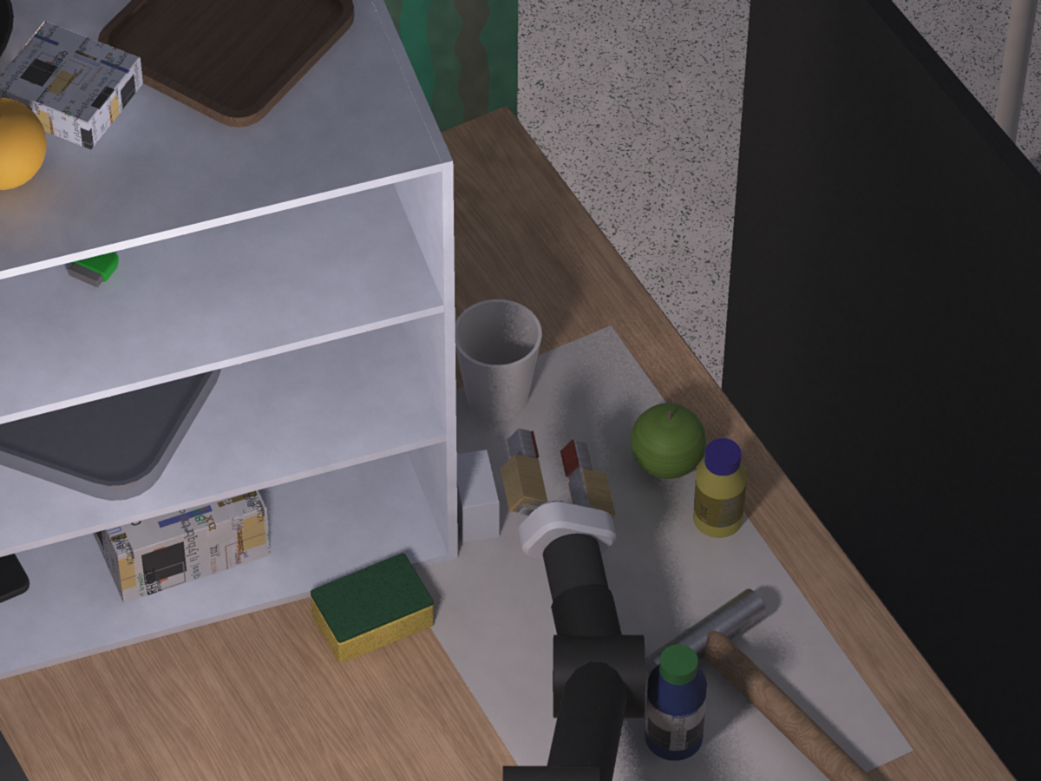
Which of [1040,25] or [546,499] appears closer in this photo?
[546,499]

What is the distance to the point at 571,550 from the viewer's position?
310.3 cm

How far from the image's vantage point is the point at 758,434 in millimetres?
4083

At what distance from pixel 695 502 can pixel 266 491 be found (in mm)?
364

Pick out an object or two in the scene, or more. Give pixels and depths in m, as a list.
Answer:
- plug [94, 268]: 2.981 m
- box [72, 82]: 2.855 m

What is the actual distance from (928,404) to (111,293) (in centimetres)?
98.3

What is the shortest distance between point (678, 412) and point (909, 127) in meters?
0.39

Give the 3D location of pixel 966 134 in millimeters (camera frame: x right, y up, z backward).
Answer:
(390, 223, -3363)

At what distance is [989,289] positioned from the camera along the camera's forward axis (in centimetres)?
344.3

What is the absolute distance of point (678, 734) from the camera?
308.3cm

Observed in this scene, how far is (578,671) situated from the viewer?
3.03 m

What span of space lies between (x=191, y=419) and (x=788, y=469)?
1.09 metres

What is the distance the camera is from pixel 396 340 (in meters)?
3.16

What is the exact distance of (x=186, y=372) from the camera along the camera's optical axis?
293.6 centimetres

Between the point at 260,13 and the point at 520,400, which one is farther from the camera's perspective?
the point at 520,400

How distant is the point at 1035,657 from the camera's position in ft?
12.03

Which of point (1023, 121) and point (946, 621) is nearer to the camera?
point (946, 621)

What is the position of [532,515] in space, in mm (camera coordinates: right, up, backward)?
(9, -101, -3120)
